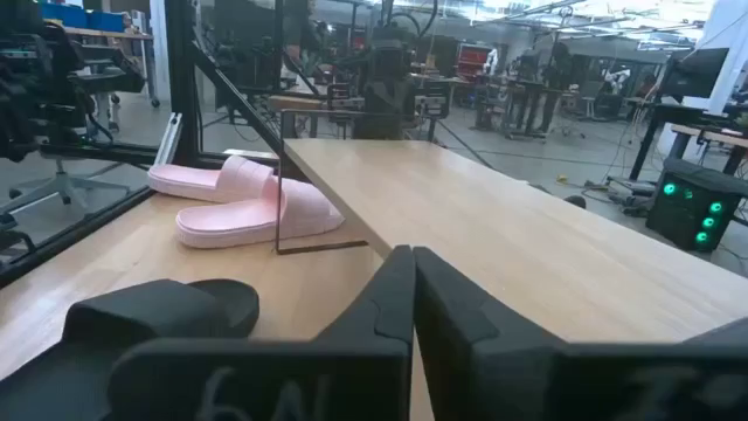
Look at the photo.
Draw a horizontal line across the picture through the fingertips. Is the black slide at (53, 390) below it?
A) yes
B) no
A)
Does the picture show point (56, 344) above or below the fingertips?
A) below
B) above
A)
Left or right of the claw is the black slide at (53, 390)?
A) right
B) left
B)
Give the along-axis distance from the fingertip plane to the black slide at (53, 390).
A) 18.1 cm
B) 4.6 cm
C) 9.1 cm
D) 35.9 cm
C)
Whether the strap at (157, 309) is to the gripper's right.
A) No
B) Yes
A)
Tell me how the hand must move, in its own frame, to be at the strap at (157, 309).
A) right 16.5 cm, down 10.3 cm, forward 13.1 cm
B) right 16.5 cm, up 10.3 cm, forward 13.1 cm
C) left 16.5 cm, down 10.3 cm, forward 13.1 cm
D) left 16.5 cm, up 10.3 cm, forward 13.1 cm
C)
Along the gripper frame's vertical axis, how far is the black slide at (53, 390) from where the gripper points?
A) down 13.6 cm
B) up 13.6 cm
A)
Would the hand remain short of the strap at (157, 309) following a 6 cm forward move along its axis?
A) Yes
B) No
A)
